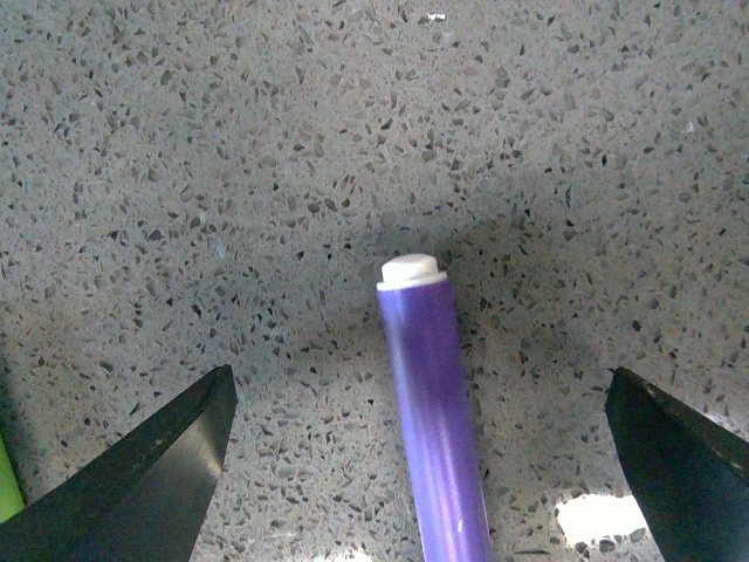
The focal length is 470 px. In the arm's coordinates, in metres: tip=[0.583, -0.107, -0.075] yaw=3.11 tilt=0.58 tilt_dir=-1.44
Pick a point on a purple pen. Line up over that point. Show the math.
Purple pen: pixel (432, 410)
Spot straight below the gripper: (415, 386)
Offset right in the picture ~ 0.004 m
Offset up in the picture ~ -0.004 m
Picture right, in the arm's axes = (cos(yaw), sin(yaw)) = (cos(3.11), sin(3.11)) = (-1.000, 0.032)
Picture up, in the arm's axes = (-sin(yaw), cos(yaw)) = (-0.032, -1.000)
Move = offset right * picture right + offset up * picture up = 0.004 * (-1.000, 0.032) + (-0.004) * (-0.032, -1.000) = (-0.004, 0.004) m
Goal = tip + move = (0.583, -0.107) + (-0.004, 0.004) = (0.579, -0.103) m
Distance to move = sqrt((-0.004)**2 + 0.004**2) = 0.006 m
Lined up to begin with (within 0.02 m)? 0.006 < 0.02, so yes
